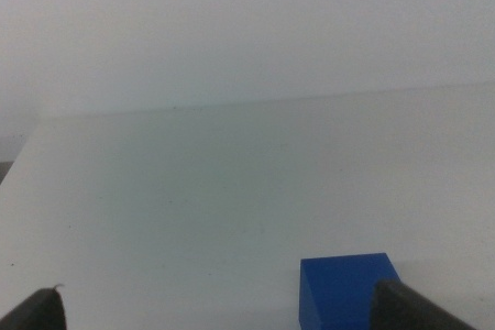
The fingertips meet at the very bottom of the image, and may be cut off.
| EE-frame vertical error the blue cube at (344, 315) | down by 8 centimeters |
